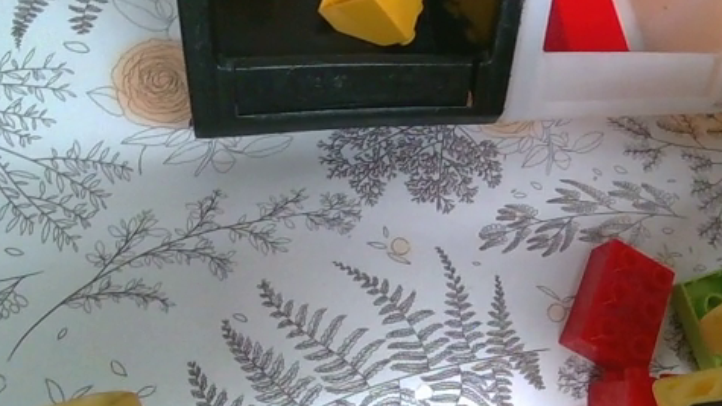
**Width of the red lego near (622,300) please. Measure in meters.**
0.034

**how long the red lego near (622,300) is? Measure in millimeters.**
51

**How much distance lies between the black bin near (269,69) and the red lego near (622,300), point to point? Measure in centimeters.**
16.3

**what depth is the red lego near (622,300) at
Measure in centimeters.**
23.9

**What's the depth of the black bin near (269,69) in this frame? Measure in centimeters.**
20.5

